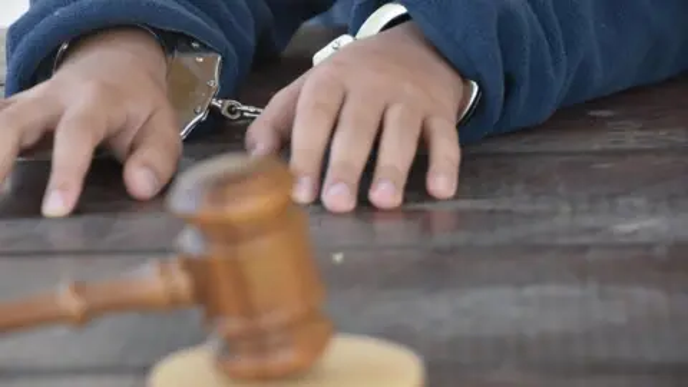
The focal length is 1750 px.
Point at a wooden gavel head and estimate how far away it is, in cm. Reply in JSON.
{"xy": [251, 264], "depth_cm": 67.8}
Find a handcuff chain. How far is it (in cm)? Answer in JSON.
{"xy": [235, 109], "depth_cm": 110.3}
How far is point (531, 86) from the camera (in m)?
1.052
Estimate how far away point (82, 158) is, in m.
0.953
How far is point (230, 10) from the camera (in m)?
1.194
